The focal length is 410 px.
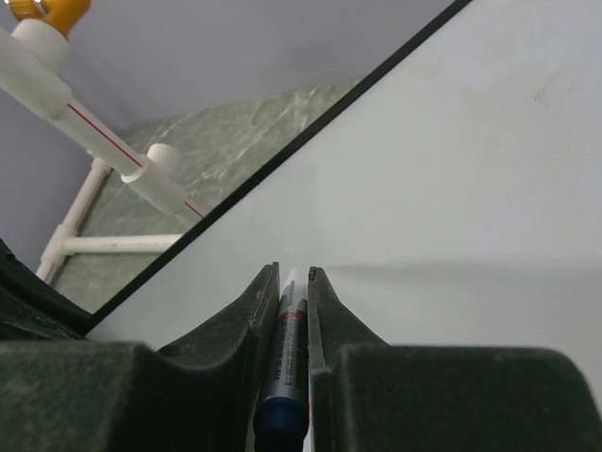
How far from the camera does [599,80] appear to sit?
21.4 cm

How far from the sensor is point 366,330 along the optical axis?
0.09 metres

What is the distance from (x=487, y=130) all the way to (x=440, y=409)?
0.21 metres

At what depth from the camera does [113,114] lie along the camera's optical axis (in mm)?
836

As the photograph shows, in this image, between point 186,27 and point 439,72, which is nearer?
point 439,72

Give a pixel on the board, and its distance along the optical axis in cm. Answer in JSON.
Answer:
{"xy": [515, 188], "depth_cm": 21.9}

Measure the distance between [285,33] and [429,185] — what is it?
43.0 cm

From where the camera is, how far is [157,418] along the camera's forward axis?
0.04 m

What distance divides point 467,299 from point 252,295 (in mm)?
155

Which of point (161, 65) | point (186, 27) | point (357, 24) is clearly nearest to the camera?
point (357, 24)

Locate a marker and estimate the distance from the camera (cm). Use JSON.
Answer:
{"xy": [288, 353], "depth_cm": 9.1}

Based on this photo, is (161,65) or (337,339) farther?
(161,65)

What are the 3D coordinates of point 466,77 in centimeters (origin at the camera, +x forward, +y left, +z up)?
(21.1, -8.7, 7.8)

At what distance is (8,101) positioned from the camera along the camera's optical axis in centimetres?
69.2

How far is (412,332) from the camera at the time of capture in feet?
0.74

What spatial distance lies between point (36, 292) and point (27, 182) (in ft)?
2.06

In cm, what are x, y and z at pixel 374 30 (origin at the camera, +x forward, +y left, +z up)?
(52.0, -9.5, 25.1)

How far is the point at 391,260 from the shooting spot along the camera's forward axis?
8.68 inches

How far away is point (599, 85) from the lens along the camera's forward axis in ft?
0.70
